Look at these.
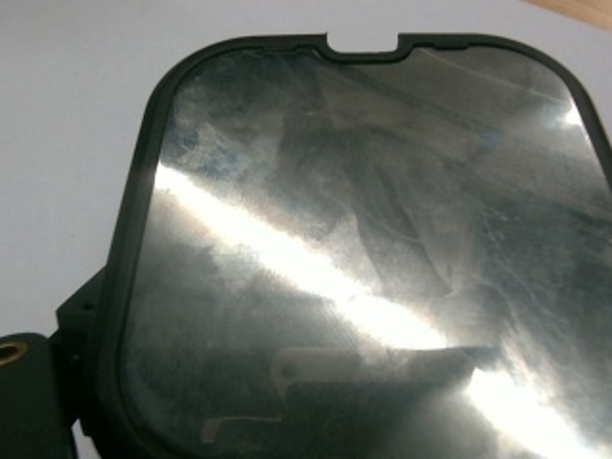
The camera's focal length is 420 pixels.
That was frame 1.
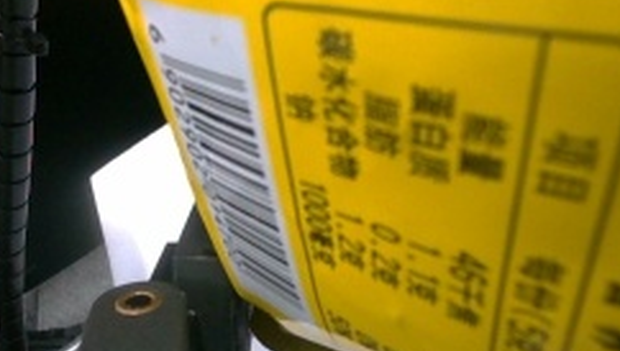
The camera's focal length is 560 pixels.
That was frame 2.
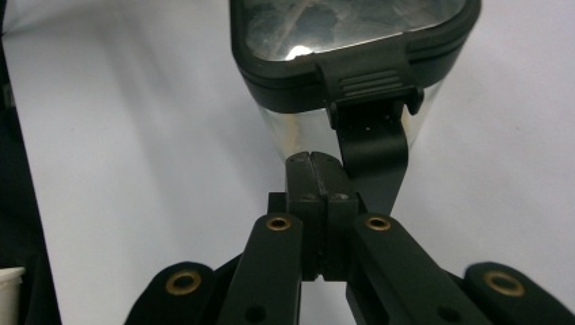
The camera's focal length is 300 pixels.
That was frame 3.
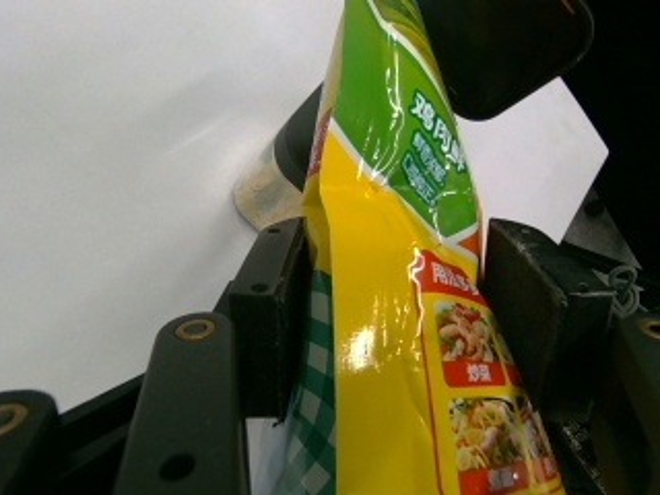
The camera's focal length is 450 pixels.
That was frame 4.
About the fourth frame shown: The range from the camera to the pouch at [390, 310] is 78 mm.
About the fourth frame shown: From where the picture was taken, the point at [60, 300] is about 208 mm away.
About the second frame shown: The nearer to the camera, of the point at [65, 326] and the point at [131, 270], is the point at [131, 270].
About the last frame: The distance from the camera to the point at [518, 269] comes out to 86 mm.
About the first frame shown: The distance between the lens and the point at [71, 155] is 181 mm.
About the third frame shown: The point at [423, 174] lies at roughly 152 mm from the camera.
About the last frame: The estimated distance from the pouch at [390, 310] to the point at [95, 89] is 225 mm.
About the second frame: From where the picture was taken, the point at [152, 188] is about 340 mm away.
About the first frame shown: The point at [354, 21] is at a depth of 220 mm.
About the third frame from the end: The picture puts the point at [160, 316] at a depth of 73 mm.
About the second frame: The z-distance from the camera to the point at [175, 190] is 329 mm.
